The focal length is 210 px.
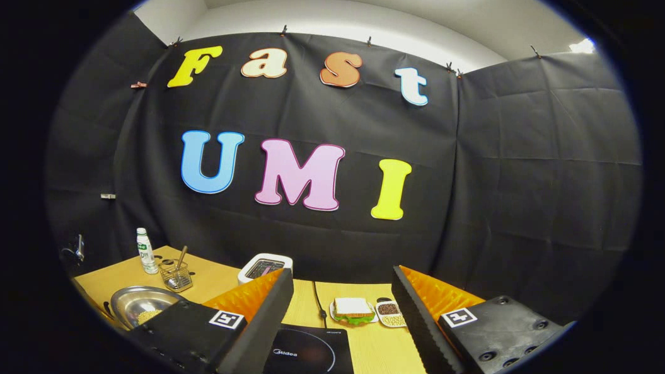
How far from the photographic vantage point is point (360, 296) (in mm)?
656

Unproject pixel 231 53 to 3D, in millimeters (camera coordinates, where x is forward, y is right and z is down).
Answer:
(824, -594, -860)

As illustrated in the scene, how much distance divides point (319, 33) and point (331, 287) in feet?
5.139

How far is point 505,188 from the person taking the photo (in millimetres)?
743

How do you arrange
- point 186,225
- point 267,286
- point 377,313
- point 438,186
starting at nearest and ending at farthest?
point 267,286
point 377,313
point 186,225
point 438,186

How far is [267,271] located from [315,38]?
4.369ft

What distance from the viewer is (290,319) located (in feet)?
1.587

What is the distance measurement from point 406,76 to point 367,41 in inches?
14.58

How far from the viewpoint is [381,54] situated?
0.978 metres

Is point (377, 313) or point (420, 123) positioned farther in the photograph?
point (420, 123)

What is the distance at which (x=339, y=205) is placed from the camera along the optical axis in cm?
92.2

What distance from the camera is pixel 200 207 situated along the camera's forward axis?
83.1cm

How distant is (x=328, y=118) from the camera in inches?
36.13

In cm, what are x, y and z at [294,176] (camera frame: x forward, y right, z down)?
(89.7, -16.7, -5.1)

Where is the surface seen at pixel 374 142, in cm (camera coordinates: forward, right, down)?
(94.8, 19.8, -24.0)

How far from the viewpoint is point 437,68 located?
1045 mm

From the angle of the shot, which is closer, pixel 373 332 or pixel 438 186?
pixel 373 332

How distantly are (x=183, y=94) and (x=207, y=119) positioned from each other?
285 mm

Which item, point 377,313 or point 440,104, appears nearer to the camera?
point 377,313

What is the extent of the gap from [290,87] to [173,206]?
898 millimetres

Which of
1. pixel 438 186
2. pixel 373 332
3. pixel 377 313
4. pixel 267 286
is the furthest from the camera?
pixel 438 186

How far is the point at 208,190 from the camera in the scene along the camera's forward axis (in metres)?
0.838

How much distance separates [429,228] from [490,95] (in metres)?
0.992
